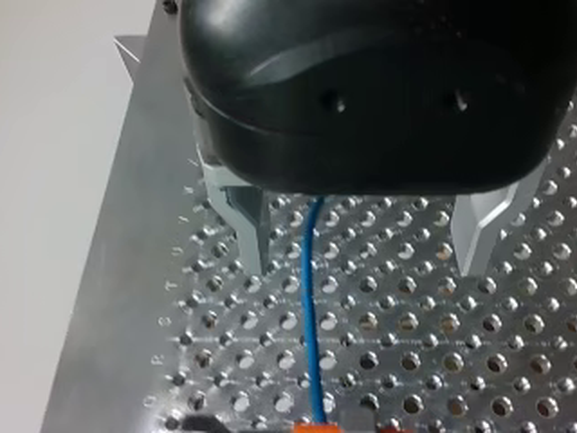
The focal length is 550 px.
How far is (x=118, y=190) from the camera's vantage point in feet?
1.079

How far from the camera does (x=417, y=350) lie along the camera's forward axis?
255mm

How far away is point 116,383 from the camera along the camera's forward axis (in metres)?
0.266

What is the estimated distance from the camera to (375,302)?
0.889 ft

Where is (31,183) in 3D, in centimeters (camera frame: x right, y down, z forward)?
(-15.8, -2.0, 35.0)

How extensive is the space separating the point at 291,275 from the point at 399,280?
0.184ft

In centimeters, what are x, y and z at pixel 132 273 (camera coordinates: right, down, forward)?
(-8.3, 3.0, 29.7)

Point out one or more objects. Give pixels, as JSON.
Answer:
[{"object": "blue cable", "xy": [311, 305]}]

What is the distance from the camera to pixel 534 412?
235 millimetres

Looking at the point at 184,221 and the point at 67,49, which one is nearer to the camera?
the point at 184,221

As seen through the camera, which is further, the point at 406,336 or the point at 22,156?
the point at 22,156

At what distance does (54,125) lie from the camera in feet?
1.223

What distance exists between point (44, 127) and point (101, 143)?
45mm

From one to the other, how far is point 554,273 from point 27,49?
15.15 inches

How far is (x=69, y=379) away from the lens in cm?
27.0

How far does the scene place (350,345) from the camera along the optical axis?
0.261 meters

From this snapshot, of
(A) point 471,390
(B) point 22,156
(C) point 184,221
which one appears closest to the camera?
(A) point 471,390

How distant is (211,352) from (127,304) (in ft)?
0.179
